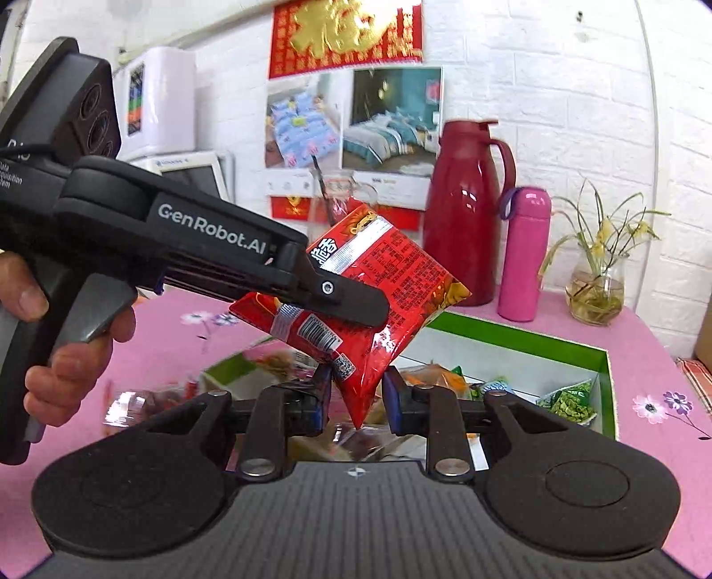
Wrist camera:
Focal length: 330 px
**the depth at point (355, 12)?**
52.2 centimeters

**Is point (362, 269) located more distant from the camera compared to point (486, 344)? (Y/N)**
N

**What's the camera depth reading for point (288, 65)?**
61.9 centimeters

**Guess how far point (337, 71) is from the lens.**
57.9 centimeters

